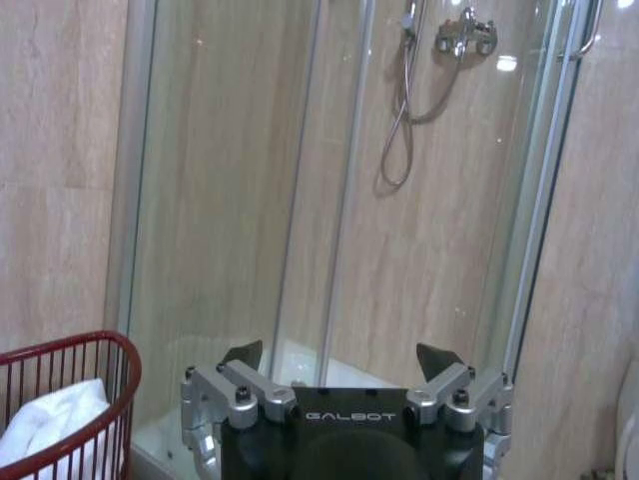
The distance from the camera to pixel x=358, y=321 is 40 inches.
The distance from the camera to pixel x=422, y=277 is 41 inches.
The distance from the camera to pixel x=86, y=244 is 24 inches.
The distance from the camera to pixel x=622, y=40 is 40 inches.
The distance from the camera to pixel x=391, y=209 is 37 inches.
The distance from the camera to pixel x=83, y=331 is 25 inches.
